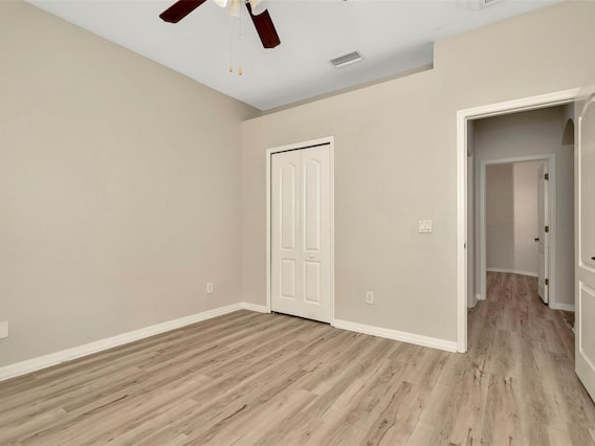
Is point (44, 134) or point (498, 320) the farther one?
point (498, 320)

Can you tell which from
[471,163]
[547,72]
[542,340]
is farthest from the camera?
[471,163]

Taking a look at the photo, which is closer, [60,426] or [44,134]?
[60,426]

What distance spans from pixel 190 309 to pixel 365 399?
2.50 meters

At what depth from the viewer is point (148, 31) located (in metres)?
2.96

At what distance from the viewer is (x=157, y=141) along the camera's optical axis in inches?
139

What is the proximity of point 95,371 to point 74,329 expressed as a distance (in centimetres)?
52

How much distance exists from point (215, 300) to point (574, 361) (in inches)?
151

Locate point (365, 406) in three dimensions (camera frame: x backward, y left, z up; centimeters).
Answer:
(-201, -45, -122)

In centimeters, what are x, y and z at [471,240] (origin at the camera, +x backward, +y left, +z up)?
(-442, -256, -25)

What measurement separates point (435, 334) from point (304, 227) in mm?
1920

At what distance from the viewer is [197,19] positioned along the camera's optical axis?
2.77 meters

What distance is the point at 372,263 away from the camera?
11.1 feet

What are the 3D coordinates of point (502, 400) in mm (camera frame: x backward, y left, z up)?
(-2039, -1390, -1204)

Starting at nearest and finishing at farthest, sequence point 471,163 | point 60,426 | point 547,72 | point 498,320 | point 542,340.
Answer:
point 60,426 < point 547,72 < point 542,340 < point 498,320 < point 471,163

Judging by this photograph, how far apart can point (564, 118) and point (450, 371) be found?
4113mm

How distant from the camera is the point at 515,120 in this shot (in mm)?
4682

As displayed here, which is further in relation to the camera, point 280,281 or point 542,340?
point 280,281

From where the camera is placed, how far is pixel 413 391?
2190 mm

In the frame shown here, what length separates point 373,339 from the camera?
321cm

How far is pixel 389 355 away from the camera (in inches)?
110

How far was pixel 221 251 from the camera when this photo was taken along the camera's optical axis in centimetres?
425

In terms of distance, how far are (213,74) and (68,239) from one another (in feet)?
8.00
